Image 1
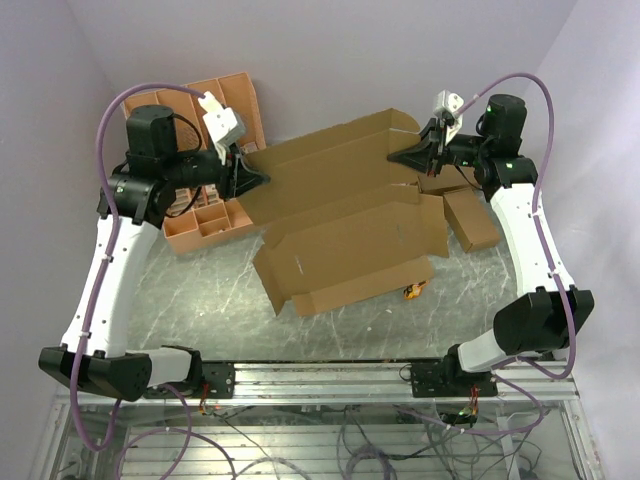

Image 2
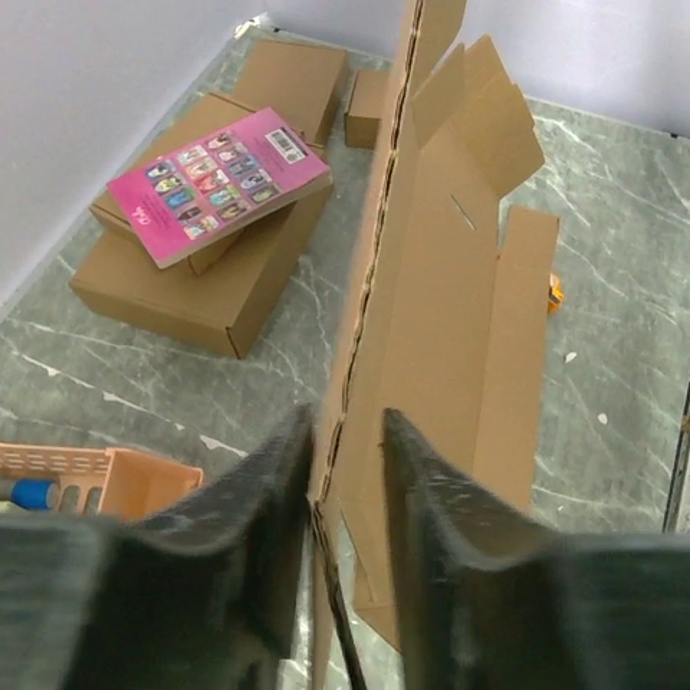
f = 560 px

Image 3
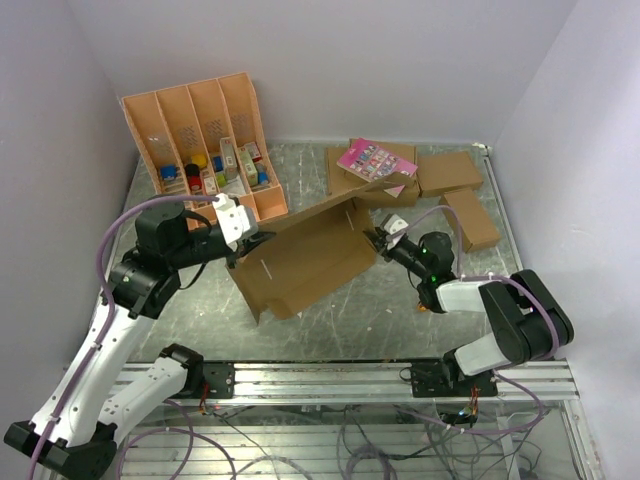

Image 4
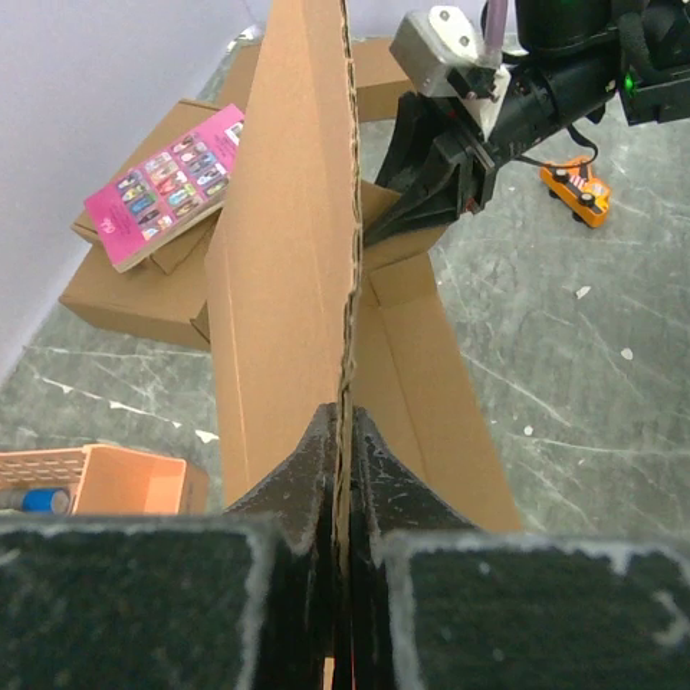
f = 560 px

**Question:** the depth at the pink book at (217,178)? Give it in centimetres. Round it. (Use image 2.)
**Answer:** 57 centimetres or so.

